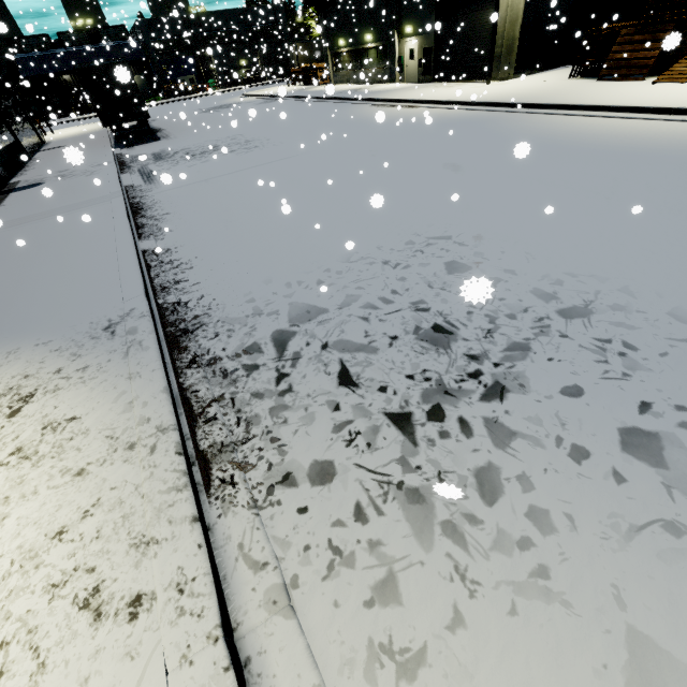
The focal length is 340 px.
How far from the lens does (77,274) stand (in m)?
6.61

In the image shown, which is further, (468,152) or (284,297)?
(468,152)

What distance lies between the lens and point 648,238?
5426 millimetres

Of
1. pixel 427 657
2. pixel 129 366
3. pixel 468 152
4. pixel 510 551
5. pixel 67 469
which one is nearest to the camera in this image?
pixel 427 657

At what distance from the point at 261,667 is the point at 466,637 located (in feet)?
4.23

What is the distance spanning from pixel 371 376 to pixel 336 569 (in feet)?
6.40

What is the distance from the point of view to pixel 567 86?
15617 mm

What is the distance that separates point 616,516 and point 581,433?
28.5 inches

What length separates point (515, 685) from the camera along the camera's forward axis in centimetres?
197

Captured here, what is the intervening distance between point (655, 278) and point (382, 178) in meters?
6.93

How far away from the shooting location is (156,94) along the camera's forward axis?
197 feet

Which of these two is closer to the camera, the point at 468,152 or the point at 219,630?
the point at 219,630

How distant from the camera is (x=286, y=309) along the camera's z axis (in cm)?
521

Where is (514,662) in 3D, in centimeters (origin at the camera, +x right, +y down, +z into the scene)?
(102, 190, 204)

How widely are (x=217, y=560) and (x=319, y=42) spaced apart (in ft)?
187

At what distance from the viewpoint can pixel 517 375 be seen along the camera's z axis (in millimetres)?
3676

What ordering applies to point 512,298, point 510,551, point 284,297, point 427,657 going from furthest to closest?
point 284,297, point 512,298, point 510,551, point 427,657

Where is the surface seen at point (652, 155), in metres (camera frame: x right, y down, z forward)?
(7.42, -4.53, 8.26)

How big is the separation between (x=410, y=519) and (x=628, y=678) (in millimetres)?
1421

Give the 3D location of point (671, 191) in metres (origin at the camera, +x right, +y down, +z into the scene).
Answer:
(6.31, -2.92, 6.61)

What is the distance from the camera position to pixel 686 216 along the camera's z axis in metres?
5.81

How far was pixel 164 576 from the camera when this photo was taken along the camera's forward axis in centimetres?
237
